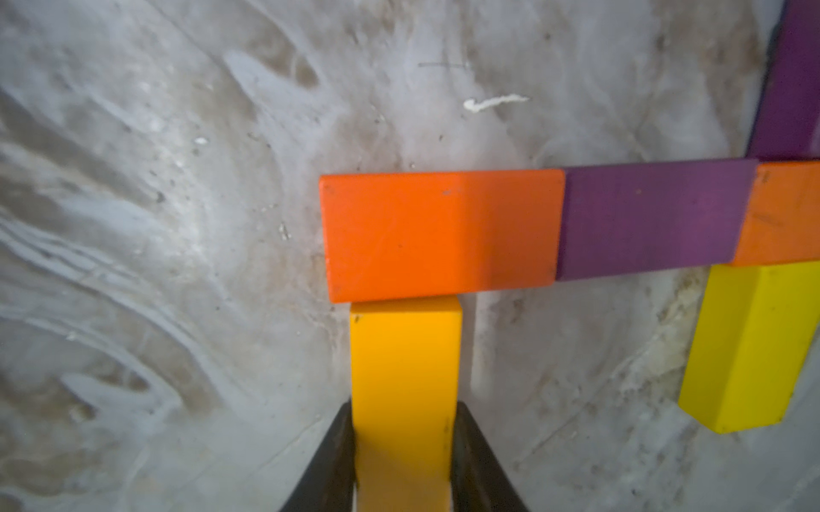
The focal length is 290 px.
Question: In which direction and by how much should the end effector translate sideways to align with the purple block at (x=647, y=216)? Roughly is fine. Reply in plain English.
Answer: The side offset from the fingertips to the purple block at (x=647, y=216) works out to 7 centimetres right.

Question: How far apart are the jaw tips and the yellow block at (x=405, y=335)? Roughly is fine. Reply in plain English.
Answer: The separation between the fingertips and the yellow block at (x=405, y=335) measures 4 centimetres.

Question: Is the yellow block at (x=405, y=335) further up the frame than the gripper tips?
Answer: Yes.

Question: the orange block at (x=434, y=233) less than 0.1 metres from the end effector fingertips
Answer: yes

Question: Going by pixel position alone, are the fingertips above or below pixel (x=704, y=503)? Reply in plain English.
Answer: The fingertips appear above pixel (x=704, y=503) in the image.

